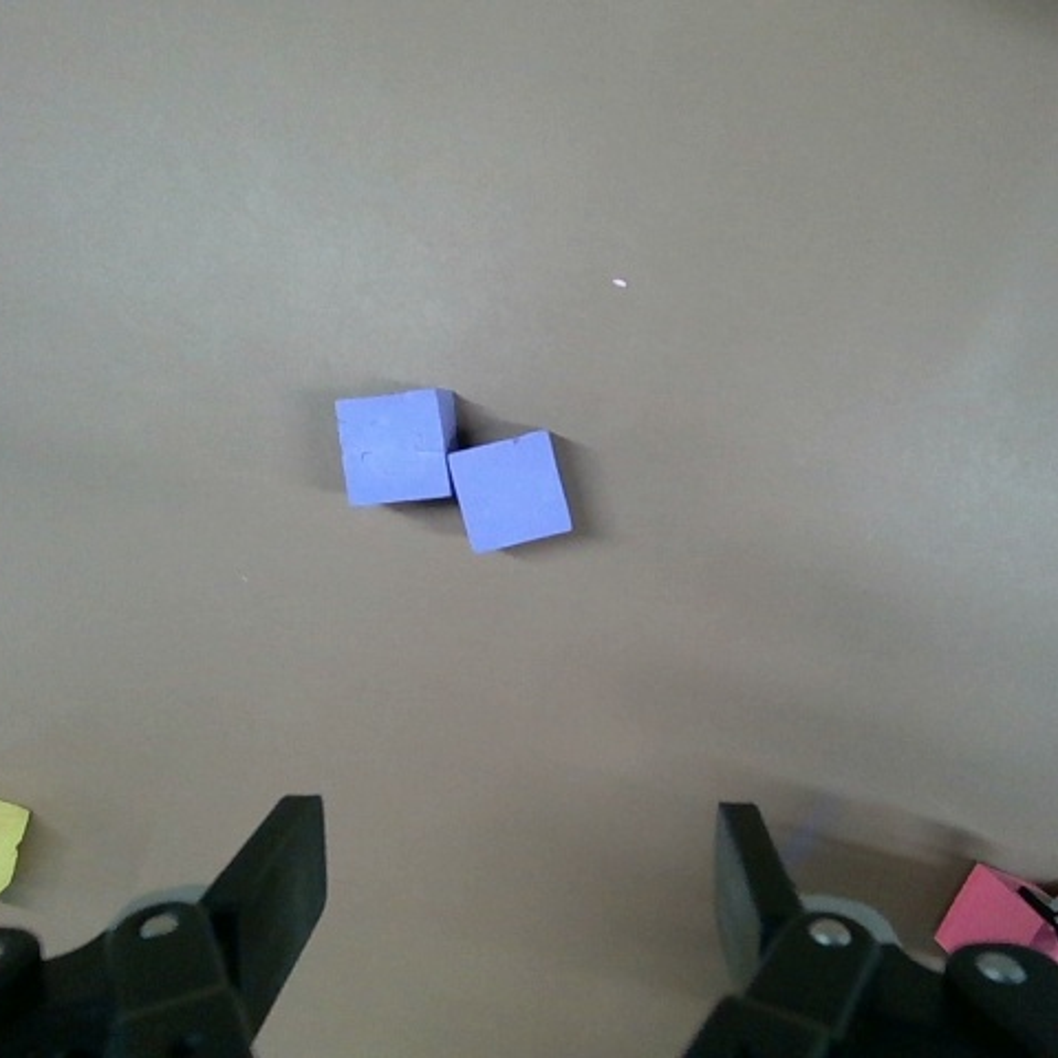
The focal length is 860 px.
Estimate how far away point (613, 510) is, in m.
0.55
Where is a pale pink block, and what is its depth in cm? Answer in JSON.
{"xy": [990, 913], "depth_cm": 55.4}
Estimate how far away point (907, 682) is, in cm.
56.6
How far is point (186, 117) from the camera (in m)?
0.52
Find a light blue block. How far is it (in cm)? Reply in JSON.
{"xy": [510, 490], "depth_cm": 49.0}
